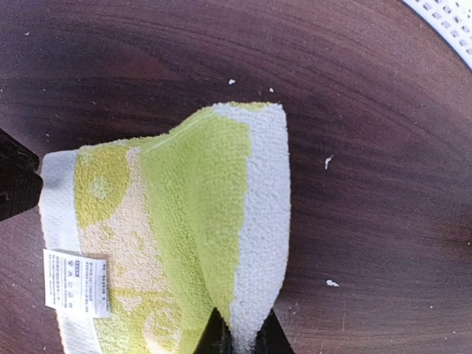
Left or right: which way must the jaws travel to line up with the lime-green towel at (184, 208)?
Left, I think.

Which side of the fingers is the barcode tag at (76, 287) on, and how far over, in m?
0.078 meters to the left, more or less.

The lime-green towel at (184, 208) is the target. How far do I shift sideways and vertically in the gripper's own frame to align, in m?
Shift 0.023 meters to the left and 0.037 meters up.

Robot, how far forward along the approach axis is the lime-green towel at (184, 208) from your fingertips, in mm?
20 millimeters.

